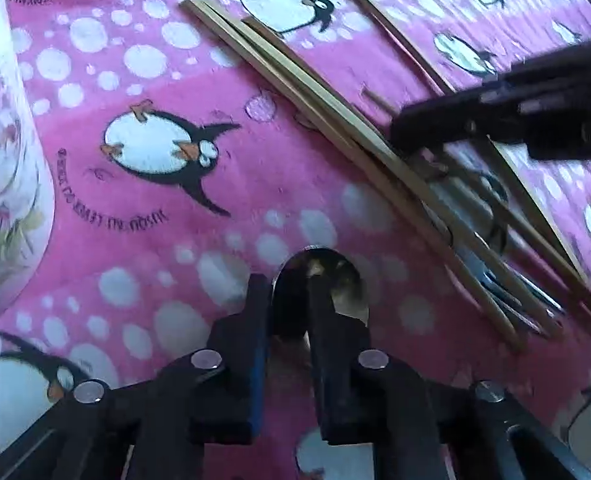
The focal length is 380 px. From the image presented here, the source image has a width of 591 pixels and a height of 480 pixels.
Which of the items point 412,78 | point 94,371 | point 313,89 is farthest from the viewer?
point 412,78

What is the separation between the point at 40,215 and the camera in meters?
0.109

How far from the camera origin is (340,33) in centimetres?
18.4

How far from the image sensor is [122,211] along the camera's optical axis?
12.9 cm

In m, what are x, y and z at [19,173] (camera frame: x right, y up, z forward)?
(-0.078, 0.017, 0.086)

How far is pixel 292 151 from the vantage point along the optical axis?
15.0 cm

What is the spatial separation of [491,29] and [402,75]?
0.399ft

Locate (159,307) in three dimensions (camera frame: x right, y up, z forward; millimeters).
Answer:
(-45, -23, 119)

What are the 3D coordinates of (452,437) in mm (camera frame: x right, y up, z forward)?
(34, -44, 70)

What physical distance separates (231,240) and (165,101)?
6.8 cm

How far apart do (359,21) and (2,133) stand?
0.191m

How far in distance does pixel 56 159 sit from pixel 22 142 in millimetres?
51

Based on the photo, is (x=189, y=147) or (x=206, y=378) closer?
(x=206, y=378)

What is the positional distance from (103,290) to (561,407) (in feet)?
0.637

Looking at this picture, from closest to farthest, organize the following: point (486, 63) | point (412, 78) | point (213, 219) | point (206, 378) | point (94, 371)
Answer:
point (206, 378), point (94, 371), point (213, 219), point (412, 78), point (486, 63)

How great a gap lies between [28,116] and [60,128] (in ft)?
0.156

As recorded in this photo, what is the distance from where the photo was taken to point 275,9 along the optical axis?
18.0cm

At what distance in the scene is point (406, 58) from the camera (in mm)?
187

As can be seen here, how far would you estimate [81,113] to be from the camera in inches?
5.45

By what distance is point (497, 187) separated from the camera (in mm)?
166

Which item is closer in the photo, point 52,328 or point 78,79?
point 52,328

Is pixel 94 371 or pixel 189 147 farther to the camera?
pixel 189 147

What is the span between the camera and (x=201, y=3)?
16.7 centimetres
